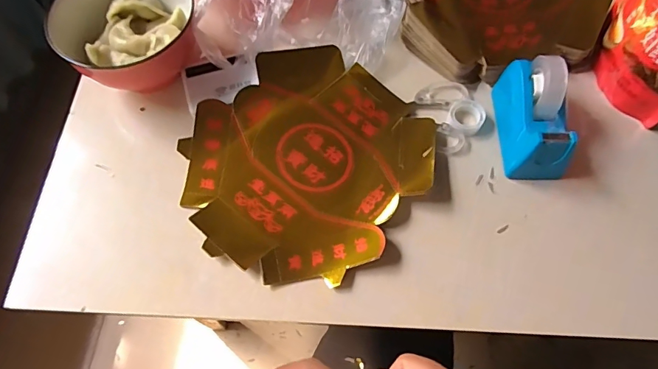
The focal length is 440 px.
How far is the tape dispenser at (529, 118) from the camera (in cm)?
41.5
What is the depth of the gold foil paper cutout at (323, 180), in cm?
42.7
